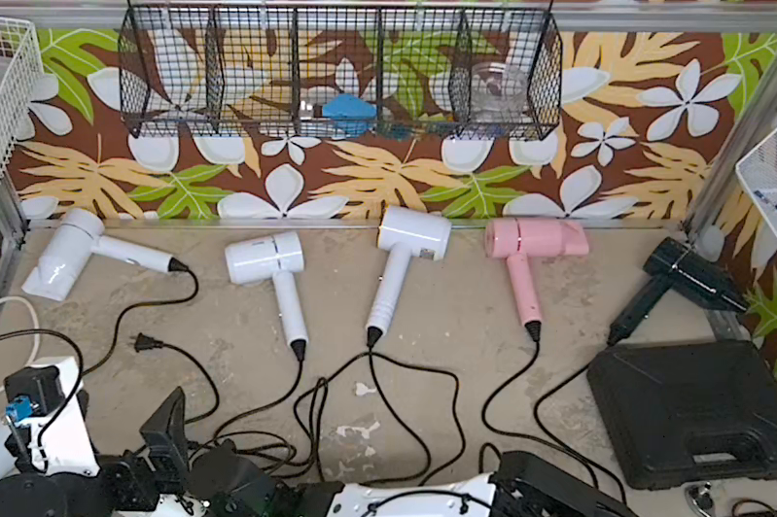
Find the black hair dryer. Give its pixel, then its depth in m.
(680, 266), 1.109 m
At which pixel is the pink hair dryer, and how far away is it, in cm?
(514, 240), 113.5 cm
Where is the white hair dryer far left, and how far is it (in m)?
(77, 236), 1.146 m
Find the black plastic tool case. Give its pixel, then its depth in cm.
(674, 415), 93.5 cm
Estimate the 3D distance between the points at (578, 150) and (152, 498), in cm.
90.4
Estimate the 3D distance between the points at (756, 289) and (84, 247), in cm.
106.6
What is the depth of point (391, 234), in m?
1.138
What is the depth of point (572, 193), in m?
1.227
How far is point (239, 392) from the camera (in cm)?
103.0
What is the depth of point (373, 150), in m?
1.150
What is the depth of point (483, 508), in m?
0.533
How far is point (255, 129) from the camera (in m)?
1.116
